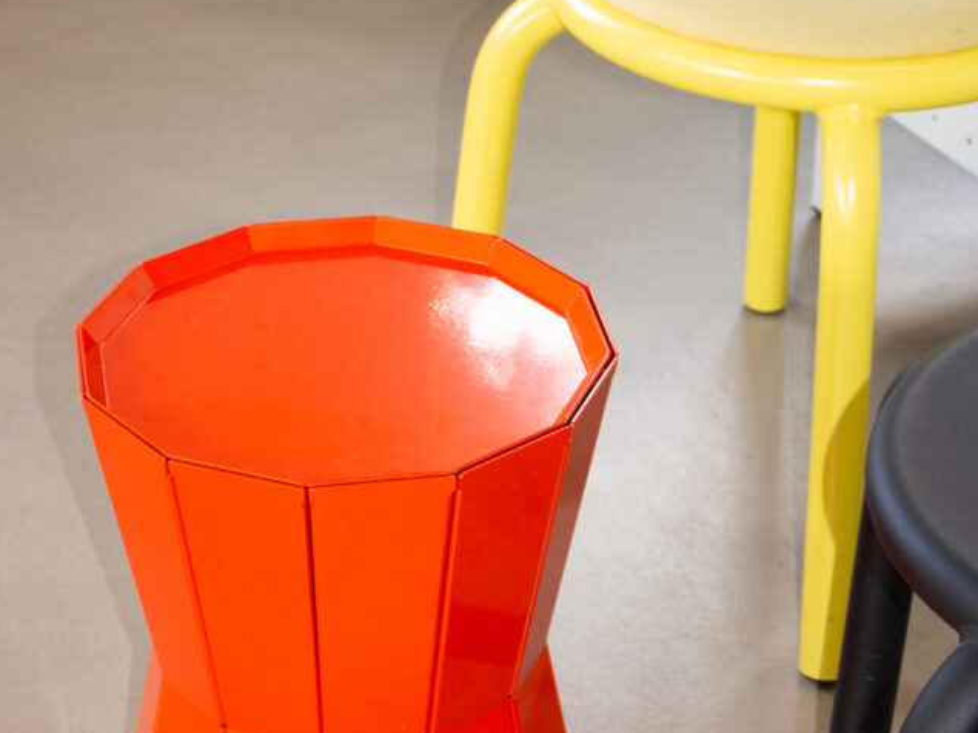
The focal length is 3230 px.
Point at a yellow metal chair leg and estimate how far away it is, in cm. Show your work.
Position in the image: (838, 378)
Edge pixels: (821, 675), (855, 108)
Span in the image = sqrt((855 - 821)^2 + (675 - 108)^2) = 568 px
Real span: about 39.7 cm
Depth = focal length * real span / span in the image = 3230 * 39.7 / 568 = 225.8 cm
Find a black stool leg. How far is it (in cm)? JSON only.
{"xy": [861, 715], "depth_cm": 206.7}
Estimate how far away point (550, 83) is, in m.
3.356
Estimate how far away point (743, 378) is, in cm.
276.0
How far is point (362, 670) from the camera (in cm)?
194.1
